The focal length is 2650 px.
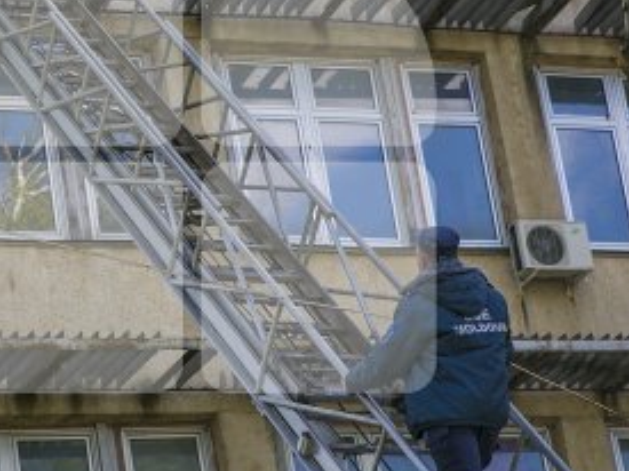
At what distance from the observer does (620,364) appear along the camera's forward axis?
19.7m

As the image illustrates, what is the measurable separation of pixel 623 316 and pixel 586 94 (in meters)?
2.15

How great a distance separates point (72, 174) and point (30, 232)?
605 mm

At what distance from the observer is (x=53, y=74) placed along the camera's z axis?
16451 mm

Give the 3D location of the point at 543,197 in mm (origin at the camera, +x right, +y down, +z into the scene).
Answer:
(1800, -299, 20950)

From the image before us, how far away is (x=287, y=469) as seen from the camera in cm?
1898

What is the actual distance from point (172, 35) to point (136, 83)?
0.38 m

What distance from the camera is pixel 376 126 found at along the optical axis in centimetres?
2090

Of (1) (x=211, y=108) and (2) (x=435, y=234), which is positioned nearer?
(2) (x=435, y=234)

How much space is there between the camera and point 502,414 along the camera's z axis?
531 inches

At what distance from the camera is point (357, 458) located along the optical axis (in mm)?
14257

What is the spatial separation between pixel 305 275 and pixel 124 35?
474 cm

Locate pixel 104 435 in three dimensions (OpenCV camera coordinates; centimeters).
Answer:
(-148, 141, 1860)

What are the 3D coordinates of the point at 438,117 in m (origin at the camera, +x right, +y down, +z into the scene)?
(0.98, -0.94, 21.13)

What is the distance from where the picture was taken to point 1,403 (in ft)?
59.6

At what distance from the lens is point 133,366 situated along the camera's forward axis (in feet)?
59.9

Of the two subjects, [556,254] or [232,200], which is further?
[556,254]

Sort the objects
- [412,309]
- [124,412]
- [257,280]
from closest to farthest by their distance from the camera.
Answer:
[412,309], [257,280], [124,412]

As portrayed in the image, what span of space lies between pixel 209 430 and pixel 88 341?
1663mm

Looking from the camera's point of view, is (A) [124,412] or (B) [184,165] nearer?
(B) [184,165]

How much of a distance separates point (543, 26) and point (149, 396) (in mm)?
4968

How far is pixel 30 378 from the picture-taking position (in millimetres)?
18062

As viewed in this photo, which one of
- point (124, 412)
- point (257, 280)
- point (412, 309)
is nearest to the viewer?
point (412, 309)
